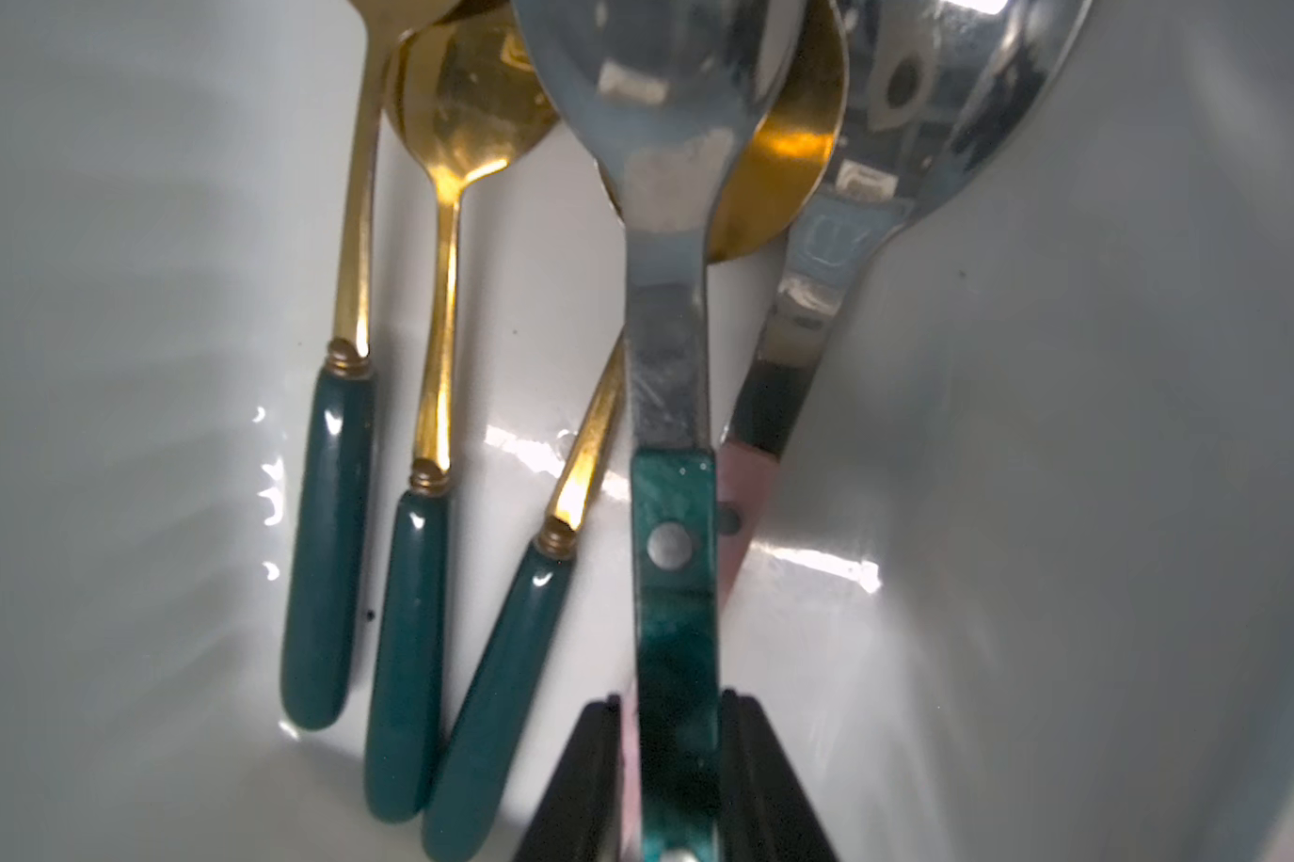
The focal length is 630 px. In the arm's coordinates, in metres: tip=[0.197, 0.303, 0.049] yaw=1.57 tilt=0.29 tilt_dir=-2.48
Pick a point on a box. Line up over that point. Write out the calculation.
Box: pixel (38, 170)
Spot straight below the gripper: (650, 713)
Error right in the picture ≈ -0.086 m
Error up in the picture ≈ 0.073 m
Picture right, in the arm's axes = (cos(yaw), sin(yaw)) = (cos(1.57), sin(1.57)) = (0.001, 1.000)
Picture up, in the arm's axes = (-sin(yaw), cos(yaw)) = (-1.000, 0.001)
Move = error right × picture right + error up × picture up = -0.086 × (0.001, 1.000) + 0.073 × (-1.000, 0.001) = (-0.073, -0.086) m
New position = tip + move = (0.197, 0.303) + (-0.073, -0.086) = (0.124, 0.217) m
Length of the move = √((-0.073)² + (-0.086)²) = 0.113 m
Lined up already (within 0.02 m)? 0.113 ≥ 0.02, so no
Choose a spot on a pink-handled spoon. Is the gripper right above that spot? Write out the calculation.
Pink-handled spoon: pixel (965, 22)
Spot straight below the gripper: (650, 713)
Error right in the picture ≈ 0.042 m
Error up in the picture ≈ 0.095 m
Picture right, in the arm's axes = (cos(yaw), sin(yaw)) = (cos(1.57), sin(1.57)) = (0.001, 1.000)
Picture up, in the arm's axes = (-sin(yaw), cos(yaw)) = (-1.000, 0.001)
Move = error right × picture right + error up × picture up = 0.042 × (0.001, 1.000) + 0.095 × (-1.000, 0.001) = (-0.095, 0.042) m
New position = tip + move = (0.197, 0.303) + (-0.095, 0.042) = (0.102, 0.345) m
Length of the move = √((-0.095)² + 0.042²) = 0.104 m
Lined up (within 0.02 m)? 0.104 ≥ 0.02, so no
